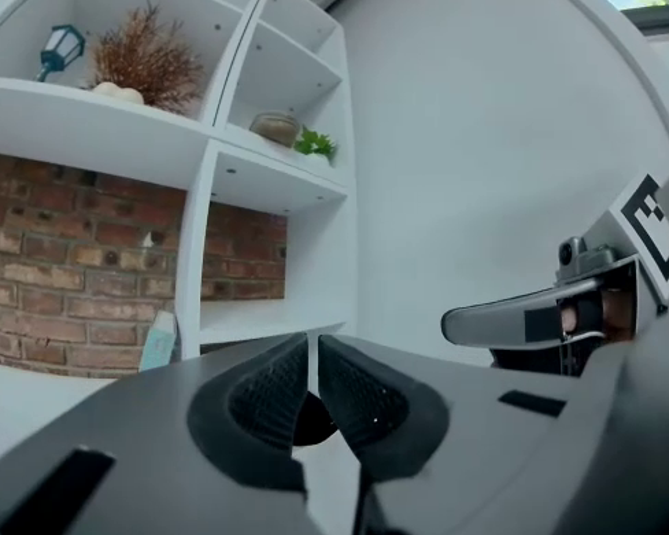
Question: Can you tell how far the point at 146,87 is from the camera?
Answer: 18.5 centimeters

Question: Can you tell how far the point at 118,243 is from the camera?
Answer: 31.7 centimeters

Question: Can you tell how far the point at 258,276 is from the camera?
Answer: 58.9 centimeters

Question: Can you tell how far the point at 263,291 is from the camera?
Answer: 60.4 centimeters

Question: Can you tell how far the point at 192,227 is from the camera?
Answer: 20.5 centimeters

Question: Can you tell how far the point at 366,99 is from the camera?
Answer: 62.2 centimeters

